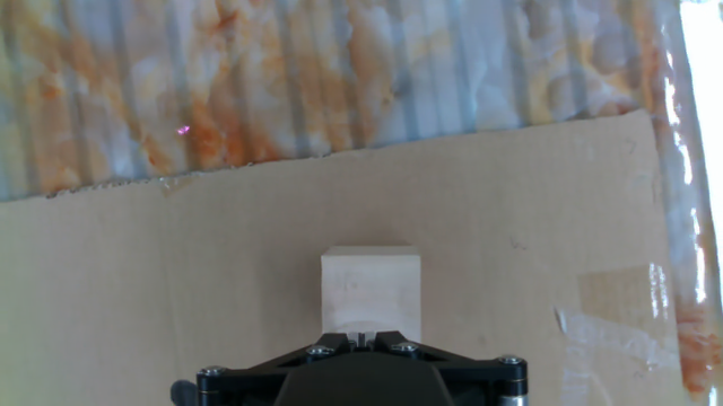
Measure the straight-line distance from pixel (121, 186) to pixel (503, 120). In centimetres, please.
27.9 centimetres
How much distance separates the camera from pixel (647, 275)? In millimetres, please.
362 millimetres
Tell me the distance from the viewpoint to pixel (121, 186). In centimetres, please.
37.0 centimetres
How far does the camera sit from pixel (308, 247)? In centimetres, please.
36.7 centimetres
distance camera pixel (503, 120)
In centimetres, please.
36.6 centimetres
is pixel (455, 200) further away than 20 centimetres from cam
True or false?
true
